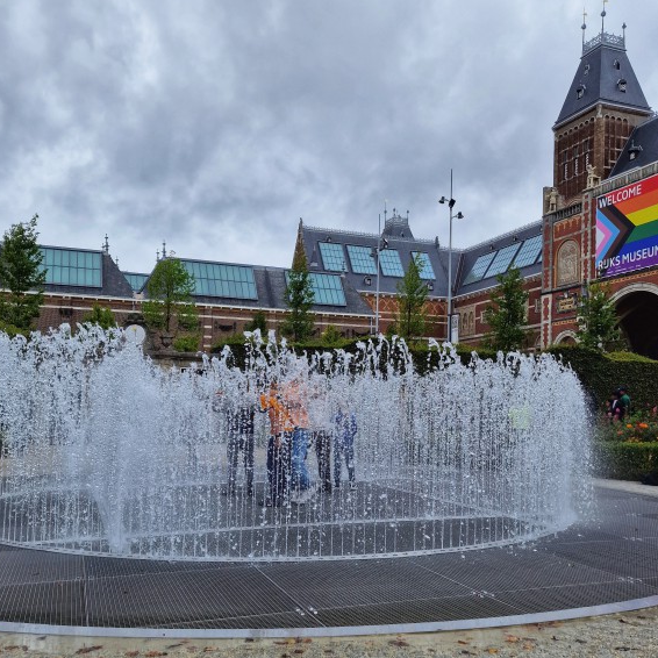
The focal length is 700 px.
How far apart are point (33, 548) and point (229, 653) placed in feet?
12.6

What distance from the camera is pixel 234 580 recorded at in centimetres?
614

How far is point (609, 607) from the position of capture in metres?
5.52

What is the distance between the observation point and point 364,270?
57.1 meters

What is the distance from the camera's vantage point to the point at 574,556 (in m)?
7.36

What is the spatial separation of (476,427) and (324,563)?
458 inches

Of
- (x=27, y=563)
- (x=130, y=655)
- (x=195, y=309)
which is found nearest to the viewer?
(x=130, y=655)

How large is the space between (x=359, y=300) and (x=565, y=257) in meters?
15.0

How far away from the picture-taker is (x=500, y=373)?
17164 mm

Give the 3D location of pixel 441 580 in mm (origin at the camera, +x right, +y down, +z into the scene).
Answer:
(1012, 2271, 6271)

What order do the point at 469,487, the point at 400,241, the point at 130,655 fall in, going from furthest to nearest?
the point at 400,241 → the point at 469,487 → the point at 130,655

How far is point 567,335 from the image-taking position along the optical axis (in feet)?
136

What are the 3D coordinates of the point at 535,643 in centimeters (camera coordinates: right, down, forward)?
(140, 214, 473)

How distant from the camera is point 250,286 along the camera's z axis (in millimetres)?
49305

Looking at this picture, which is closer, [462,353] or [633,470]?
[633,470]

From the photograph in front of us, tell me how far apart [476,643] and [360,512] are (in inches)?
206

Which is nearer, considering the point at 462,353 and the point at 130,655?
the point at 130,655

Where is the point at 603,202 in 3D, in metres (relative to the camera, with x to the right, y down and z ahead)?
(15.16, -6.95, 38.88)

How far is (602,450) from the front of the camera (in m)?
16.2

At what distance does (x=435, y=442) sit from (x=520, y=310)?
27.1m

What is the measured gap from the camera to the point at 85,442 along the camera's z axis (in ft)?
40.8

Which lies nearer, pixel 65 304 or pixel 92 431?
pixel 92 431

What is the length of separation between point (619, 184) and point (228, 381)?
32.0m
